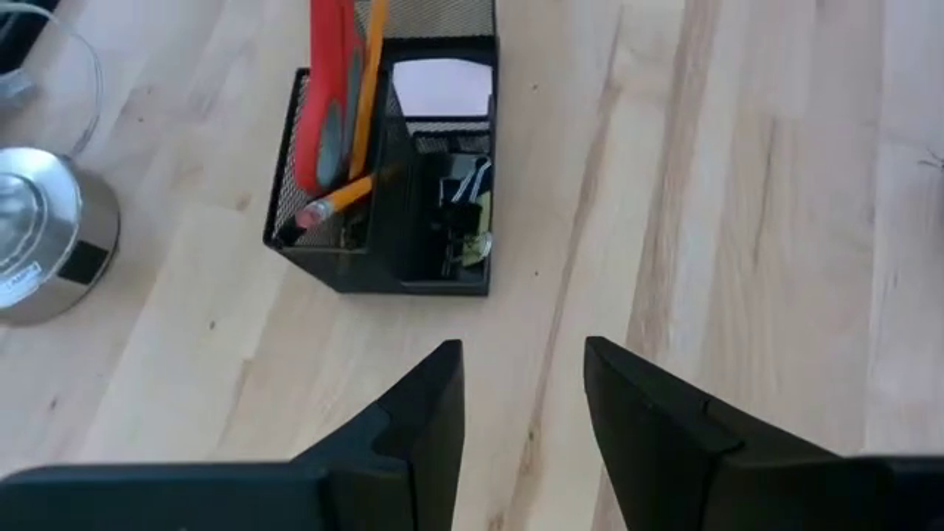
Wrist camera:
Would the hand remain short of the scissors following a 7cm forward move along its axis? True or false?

true

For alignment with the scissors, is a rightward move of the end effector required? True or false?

false

